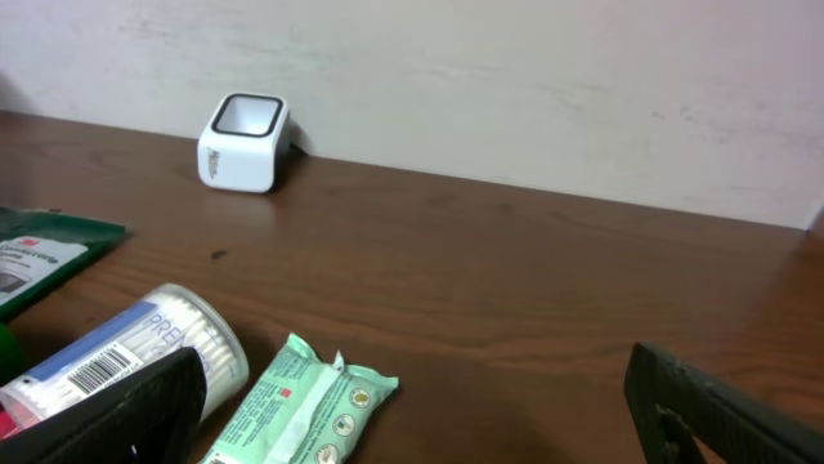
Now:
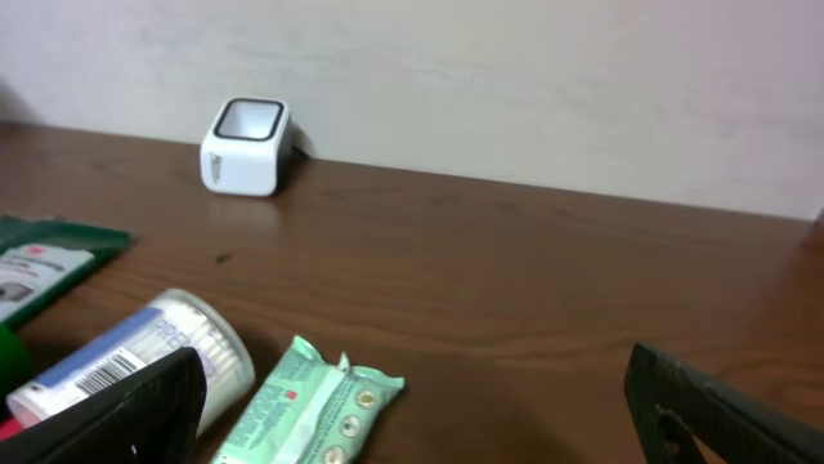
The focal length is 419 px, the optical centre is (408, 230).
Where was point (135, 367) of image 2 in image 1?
[130, 363]
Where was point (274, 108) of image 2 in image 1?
[273, 105]
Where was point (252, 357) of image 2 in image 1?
[247, 354]
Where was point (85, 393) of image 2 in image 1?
[78, 388]
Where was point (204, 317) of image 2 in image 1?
[199, 313]
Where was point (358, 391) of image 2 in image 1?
[352, 390]
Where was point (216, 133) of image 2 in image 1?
[214, 128]
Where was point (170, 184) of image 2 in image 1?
[167, 179]
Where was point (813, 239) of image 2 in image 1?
[805, 247]
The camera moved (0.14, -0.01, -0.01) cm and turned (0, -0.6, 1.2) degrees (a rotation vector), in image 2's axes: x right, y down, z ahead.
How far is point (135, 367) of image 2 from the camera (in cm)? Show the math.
Match in image 1: (130, 363)
Lens distortion: small
With the camera's turn undone = (130, 363) rotated by (0, 0.6, -1.2) degrees = (139, 368)
Disparity in x = 139 - 135 = 4 px, too small to triangulate
Depth ≈ 19.8 cm
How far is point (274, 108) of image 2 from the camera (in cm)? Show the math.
Match in image 1: (273, 105)
Lens distortion: small
With the camera's turn undone = (273, 105) rotated by (0, 0.6, -1.2) degrees = (275, 108)
Disparity in x = 275 - 274 = 1 px, too small to triangulate
Depth ≈ 53.4 cm
